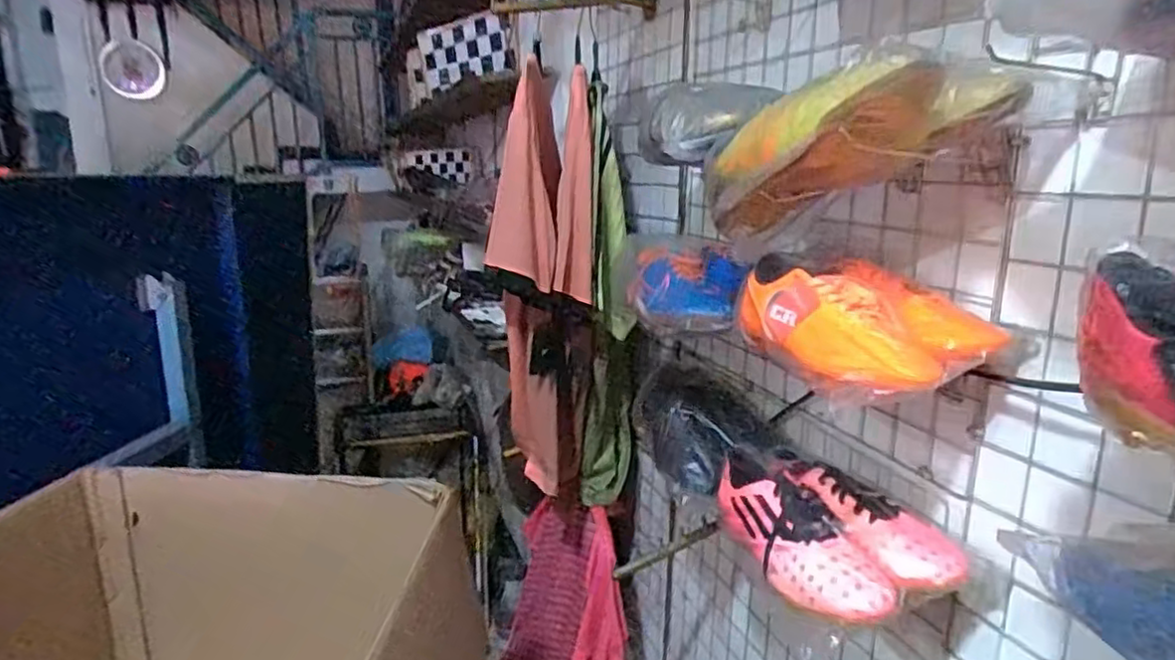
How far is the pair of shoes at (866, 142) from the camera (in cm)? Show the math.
Edge pixels: (716, 230), (1023, 76)
Actual span ≈ 31.2 cm
Span in pixels = √((1023 − 716)² + (230 − 76)²) = 343 px
Focal length ≈ 680 px
Distance = focal length × actual span / span in pixels = 680 × 31.2 / 343 = 61.9 cm
